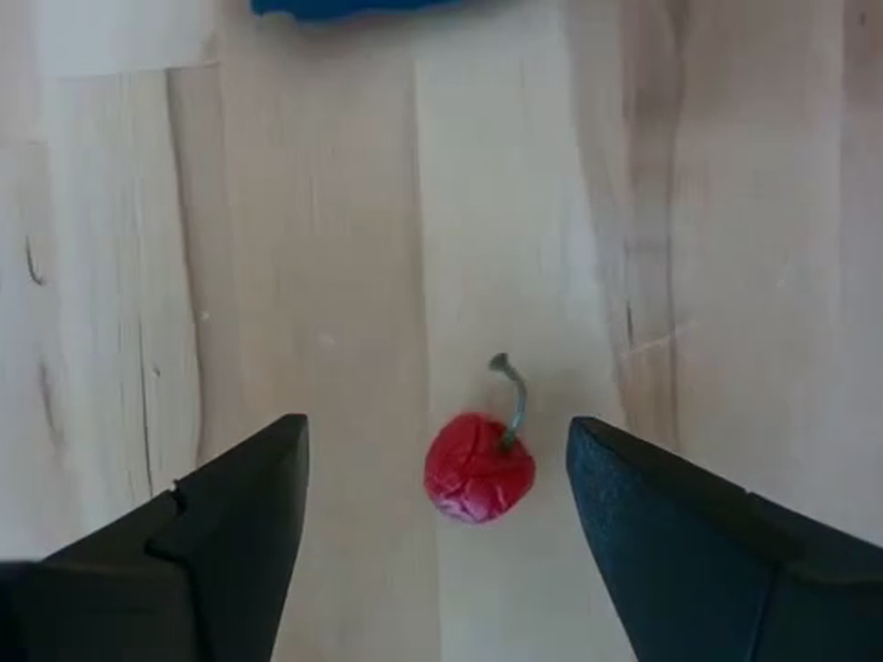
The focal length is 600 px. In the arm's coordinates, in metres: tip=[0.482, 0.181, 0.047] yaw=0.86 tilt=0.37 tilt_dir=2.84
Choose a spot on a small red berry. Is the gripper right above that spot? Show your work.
Small red berry: at (481, 467)
Going straight down, the gripper lands at: (448, 419)
Offset right in the picture: about 0.008 m
Offset up in the picture: about -0.009 m
Picture right, in the arm's axes = (cos(yaw), sin(yaw)) = (cos(0.86), sin(0.86)) = (0.652, 0.758)
Picture up, in the arm's axes = (-sin(yaw), cos(yaw)) = (-0.758, 0.652)
Move = offset right * picture right + offset up * picture up = 0.008 * (0.652, 0.758) + (-0.009) * (-0.758, 0.652) = (0.012, 0.000) m
Target = tip + move = (0.482, 0.181) + (0.012, 0.000) = (0.494, 0.181) m
Distance to move = sqrt(0.012^2 + 0.000^2) = 0.012 m
Lined up (within 0.02 m)? 0.012 < 0.02, so yes
